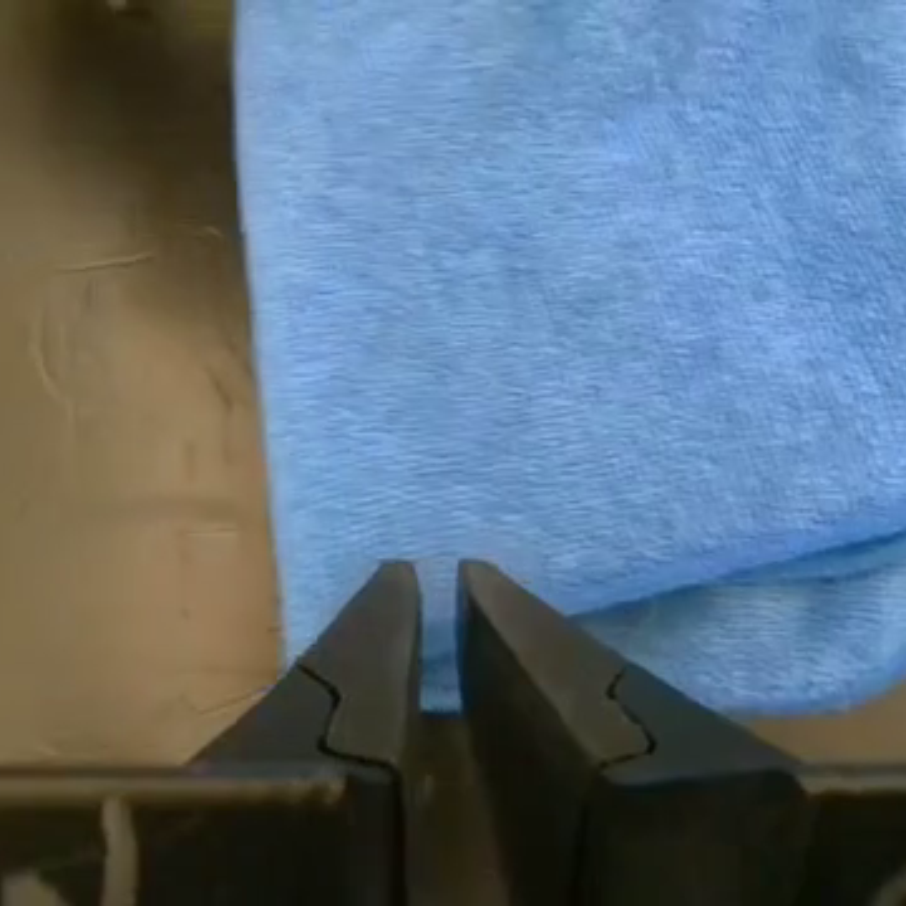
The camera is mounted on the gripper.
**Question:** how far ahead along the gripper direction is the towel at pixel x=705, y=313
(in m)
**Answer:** 0.044m

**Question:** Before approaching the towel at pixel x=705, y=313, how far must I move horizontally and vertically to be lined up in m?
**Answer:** right 0.049m, up 0.032m

